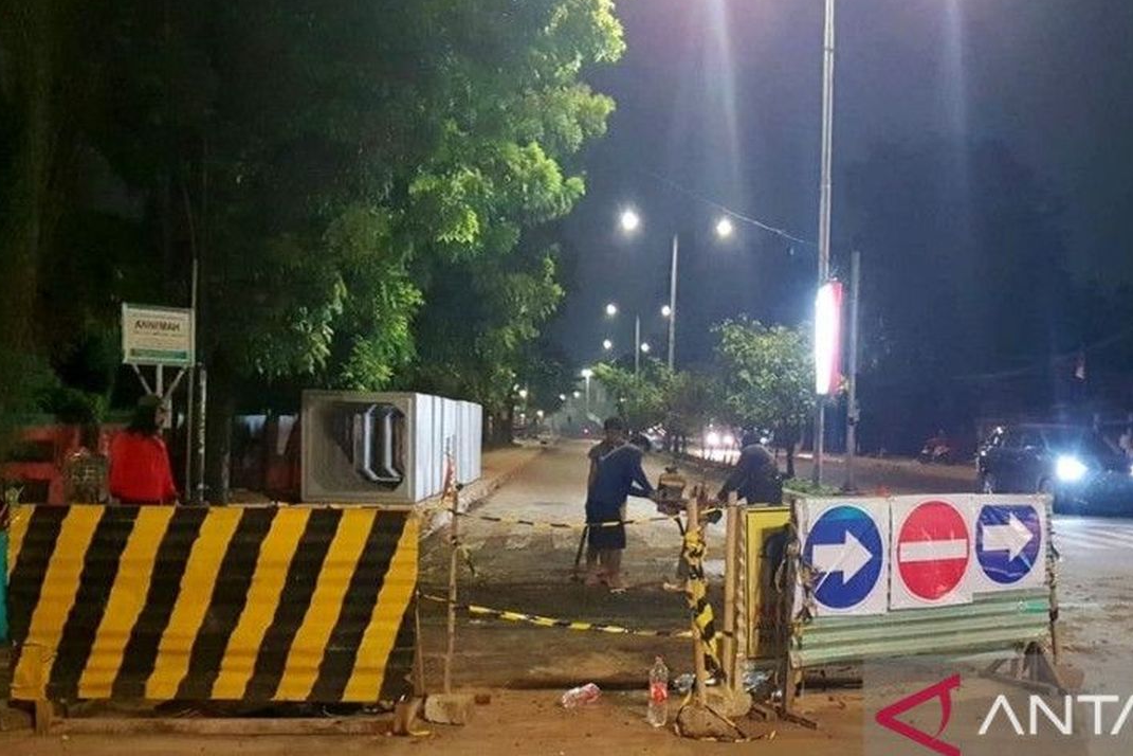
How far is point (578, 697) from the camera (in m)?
7.58
